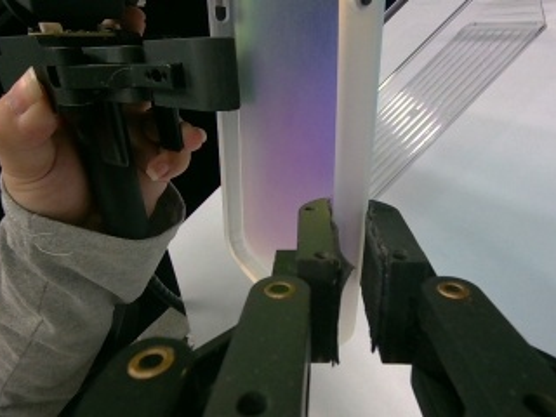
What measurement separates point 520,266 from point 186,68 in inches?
7.70

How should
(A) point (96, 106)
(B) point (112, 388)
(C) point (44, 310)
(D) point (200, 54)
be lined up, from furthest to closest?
(C) point (44, 310) > (A) point (96, 106) > (D) point (200, 54) > (B) point (112, 388)

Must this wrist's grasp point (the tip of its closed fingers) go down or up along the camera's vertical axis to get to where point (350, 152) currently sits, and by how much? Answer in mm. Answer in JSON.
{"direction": "up", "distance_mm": 19}

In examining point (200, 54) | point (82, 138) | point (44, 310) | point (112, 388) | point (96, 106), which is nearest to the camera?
point (112, 388)

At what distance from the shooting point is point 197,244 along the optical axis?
0.477 m

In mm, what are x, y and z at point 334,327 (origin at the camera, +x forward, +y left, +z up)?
(76, -12, -24)

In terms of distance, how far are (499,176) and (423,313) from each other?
218 millimetres

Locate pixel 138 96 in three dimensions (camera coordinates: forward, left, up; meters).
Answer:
(0.146, 0.052, 0.042)

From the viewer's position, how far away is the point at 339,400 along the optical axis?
0.733 feet

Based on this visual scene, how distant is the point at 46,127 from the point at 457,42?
372mm

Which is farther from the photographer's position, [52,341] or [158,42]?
[52,341]

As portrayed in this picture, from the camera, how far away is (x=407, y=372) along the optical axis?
0.206 metres

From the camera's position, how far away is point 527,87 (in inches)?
10.73

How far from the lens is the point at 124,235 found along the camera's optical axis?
9.24 inches

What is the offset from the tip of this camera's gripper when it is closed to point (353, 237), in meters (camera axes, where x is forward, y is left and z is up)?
(-0.019, 0.001, -0.001)

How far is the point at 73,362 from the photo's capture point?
0.963 feet

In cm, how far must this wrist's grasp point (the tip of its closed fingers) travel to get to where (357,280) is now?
2.0

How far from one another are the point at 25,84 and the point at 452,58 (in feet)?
1.156

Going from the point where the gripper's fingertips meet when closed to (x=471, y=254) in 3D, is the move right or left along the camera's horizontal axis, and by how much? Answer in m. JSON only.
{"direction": "right", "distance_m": 0.100}

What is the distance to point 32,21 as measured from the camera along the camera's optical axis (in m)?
0.188

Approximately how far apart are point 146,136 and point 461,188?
208mm

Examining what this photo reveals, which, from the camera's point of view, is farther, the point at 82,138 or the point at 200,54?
the point at 82,138

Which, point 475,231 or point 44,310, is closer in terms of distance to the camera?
point 475,231

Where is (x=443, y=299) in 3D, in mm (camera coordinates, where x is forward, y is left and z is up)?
(65, -30, -16)

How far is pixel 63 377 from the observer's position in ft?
0.982

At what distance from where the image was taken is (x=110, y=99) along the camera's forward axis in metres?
0.152

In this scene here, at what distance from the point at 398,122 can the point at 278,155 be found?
0.808ft
